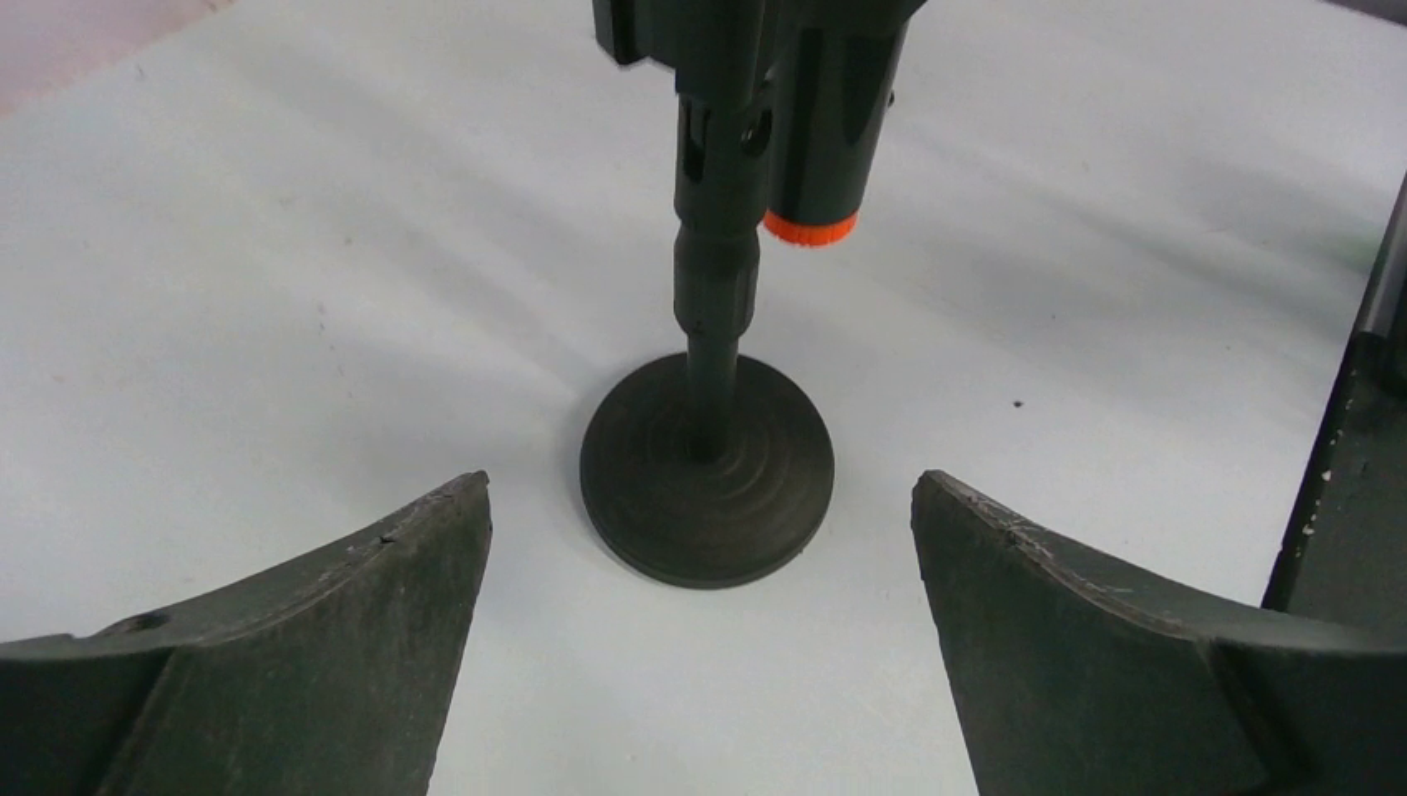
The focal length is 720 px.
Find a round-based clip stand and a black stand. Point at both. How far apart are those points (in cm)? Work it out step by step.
Round-based clip stand: at (705, 521), depth ≈ 28.7 cm
Black stand: at (705, 448), depth ≈ 29.1 cm
Offset in the image plane ≈ 2.9 cm
Depth offset = 29.1 − 28.7 = 0.4 cm
Distance = √(offset in the image plane² + depth offset²) = √(2.9² + 0.4²) = 2.9 cm
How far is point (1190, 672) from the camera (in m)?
0.064
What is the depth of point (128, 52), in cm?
46.9
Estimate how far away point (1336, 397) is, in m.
0.343
